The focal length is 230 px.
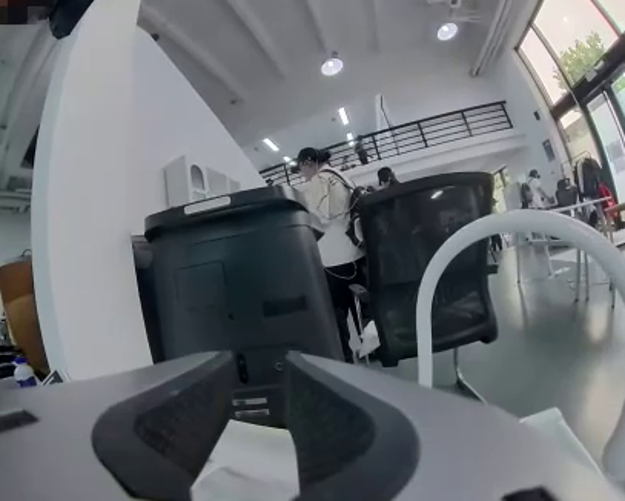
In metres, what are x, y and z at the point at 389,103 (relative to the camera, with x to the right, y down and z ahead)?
(2.112, -3.723, 5.398)

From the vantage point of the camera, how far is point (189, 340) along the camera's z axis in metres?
0.58

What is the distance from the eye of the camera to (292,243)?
0.63m

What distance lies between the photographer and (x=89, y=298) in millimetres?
392

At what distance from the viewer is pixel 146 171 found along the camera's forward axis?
1587 mm

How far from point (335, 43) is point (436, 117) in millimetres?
2919

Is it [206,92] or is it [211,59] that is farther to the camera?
[206,92]

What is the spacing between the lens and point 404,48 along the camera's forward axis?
449.1 cm

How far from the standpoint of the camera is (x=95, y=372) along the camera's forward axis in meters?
0.36

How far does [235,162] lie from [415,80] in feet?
16.78

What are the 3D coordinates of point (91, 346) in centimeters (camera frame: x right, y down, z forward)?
(-50.2, 23.9, 37.1)

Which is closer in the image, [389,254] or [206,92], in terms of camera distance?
[389,254]

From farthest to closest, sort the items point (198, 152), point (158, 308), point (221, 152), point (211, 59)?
point (211, 59)
point (221, 152)
point (198, 152)
point (158, 308)

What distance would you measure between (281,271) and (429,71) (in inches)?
267.35

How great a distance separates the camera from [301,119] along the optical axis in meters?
5.87

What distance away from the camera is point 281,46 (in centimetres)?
418.4

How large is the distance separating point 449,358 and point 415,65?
6.43 metres

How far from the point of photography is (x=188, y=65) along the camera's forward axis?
380.6 cm

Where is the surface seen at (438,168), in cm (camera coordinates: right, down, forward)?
(297.9, -185.0, 507.7)

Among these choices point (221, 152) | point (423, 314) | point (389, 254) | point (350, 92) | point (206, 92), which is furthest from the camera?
point (350, 92)

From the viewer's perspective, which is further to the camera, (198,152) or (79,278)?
(198,152)

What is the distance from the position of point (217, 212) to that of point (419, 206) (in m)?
0.60

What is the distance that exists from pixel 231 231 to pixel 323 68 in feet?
19.14
